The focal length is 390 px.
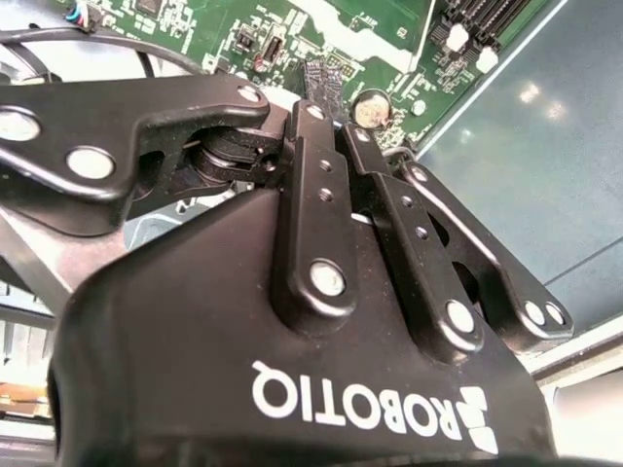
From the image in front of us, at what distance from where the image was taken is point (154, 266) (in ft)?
0.213

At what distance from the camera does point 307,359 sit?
0.065 m

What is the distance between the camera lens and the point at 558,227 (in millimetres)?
141

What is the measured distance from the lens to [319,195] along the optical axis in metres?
0.091

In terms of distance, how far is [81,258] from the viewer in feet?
0.240

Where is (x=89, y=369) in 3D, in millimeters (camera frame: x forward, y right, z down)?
(53, -30, 19)

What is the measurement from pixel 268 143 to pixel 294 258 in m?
0.059

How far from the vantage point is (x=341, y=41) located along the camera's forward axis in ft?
0.617

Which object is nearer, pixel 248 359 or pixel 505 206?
pixel 248 359

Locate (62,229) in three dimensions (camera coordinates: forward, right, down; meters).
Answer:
(0.073, -0.047, -0.001)

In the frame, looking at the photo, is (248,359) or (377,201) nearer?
(248,359)

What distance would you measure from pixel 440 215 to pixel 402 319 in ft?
0.157

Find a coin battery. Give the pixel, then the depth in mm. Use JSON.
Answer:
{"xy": [370, 109], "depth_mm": 209}

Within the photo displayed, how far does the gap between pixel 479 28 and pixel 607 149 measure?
3.33 inches

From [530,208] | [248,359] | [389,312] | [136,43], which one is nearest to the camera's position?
[248,359]

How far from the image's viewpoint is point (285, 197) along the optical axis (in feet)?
0.296

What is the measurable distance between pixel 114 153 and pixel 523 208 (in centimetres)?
15.0

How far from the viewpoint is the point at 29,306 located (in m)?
0.197
